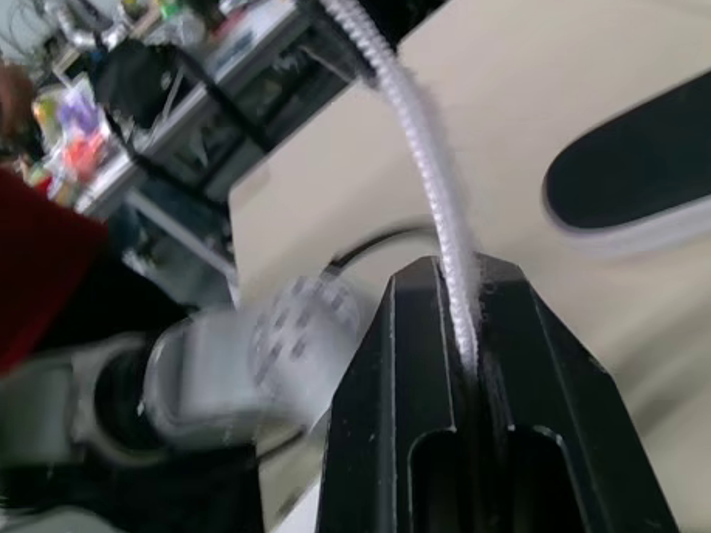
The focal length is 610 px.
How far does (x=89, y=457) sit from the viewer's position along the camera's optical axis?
0.314 m

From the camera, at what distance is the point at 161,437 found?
308 millimetres

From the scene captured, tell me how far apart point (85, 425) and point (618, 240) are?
0.893ft

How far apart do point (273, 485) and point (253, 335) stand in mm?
124

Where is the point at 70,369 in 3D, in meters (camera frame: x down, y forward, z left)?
(0.053, 0.330, 0.147)

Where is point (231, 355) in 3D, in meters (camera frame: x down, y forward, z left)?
(0.038, 0.268, 0.053)

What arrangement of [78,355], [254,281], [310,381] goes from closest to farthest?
[310,381] → [78,355] → [254,281]

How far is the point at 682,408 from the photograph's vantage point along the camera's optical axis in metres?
0.221

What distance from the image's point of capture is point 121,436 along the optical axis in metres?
0.313

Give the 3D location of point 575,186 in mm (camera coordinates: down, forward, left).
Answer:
(-40, 298, -112)

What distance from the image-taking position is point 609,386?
0.065 meters

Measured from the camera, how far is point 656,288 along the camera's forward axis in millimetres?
255

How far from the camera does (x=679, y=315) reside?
0.242m

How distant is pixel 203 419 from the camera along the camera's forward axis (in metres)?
0.270

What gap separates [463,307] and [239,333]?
20.8 centimetres

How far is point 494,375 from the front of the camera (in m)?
0.066

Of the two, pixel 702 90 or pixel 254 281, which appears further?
pixel 254 281

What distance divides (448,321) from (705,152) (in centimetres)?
24.0

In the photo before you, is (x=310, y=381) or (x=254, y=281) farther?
(x=254, y=281)

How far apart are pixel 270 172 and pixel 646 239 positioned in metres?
0.483

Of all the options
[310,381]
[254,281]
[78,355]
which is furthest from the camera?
[254,281]

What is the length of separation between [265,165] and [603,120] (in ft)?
1.439

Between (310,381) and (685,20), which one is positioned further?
(685,20)
